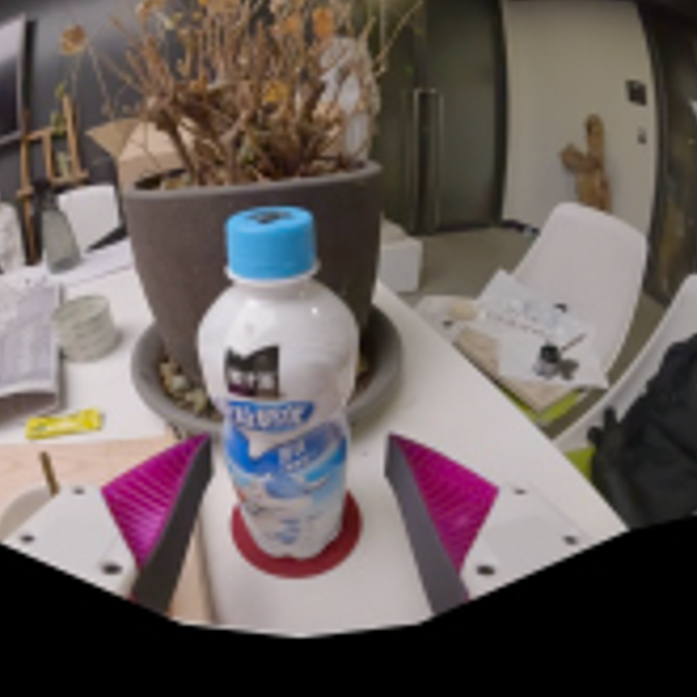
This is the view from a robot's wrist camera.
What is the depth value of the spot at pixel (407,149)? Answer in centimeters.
268.1 cm
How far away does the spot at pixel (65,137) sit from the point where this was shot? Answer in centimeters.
141.6 cm
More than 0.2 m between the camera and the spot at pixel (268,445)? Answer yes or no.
No
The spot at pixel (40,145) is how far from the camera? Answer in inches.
53.1 in
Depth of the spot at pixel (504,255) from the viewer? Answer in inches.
115.3 in
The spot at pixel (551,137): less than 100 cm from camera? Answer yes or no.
No
